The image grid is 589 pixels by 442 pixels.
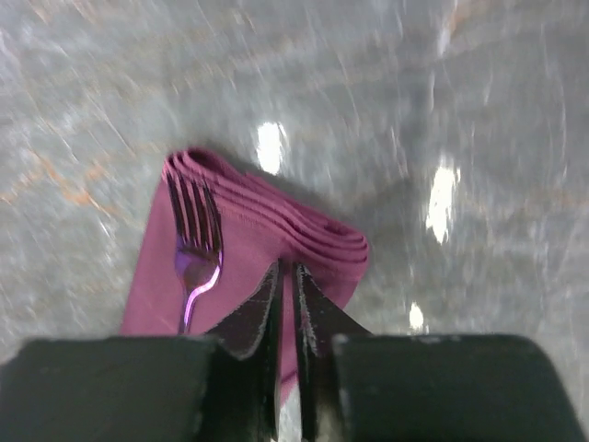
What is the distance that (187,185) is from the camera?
6.06 inches

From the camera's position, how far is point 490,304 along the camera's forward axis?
0.470 feet

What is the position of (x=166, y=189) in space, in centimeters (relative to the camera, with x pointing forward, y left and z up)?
(16.3, 5.7, 1.5)

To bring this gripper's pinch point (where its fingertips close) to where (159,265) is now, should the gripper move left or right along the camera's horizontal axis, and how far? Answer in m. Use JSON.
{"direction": "left", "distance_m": 0.062}

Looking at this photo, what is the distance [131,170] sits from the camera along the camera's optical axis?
16.7cm

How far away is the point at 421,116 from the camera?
5.13 inches

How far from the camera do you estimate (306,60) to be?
0.441ft

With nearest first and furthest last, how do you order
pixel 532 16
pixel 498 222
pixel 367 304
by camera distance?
pixel 532 16 → pixel 498 222 → pixel 367 304

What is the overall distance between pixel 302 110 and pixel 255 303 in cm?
7.7

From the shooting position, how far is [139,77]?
0.503 ft

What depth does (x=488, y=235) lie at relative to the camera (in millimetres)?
136

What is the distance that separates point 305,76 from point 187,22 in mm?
53

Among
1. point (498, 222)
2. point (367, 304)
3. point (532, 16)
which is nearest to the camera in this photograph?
point (532, 16)

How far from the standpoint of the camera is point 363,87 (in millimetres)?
132

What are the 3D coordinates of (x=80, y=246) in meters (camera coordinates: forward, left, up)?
(0.189, 0.112, -0.013)

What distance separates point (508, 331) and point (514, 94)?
0.302ft

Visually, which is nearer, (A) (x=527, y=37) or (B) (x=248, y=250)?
(A) (x=527, y=37)

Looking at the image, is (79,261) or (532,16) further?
(79,261)

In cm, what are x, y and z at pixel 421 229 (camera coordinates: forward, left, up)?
(14.2, -5.1, -0.3)

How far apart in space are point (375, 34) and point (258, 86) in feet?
0.155

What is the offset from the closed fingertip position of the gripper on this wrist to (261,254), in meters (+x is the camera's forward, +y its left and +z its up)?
(0.007, 0.011, 0.007)

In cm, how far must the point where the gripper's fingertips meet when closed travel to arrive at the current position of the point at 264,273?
1.5

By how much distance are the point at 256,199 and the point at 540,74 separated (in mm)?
109

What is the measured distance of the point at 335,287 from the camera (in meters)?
0.153

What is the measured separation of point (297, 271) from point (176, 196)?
0.204 ft

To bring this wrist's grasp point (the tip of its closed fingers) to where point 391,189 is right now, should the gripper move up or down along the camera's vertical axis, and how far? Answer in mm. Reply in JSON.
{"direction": "up", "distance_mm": 33}

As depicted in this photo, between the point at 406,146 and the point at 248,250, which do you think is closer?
the point at 406,146
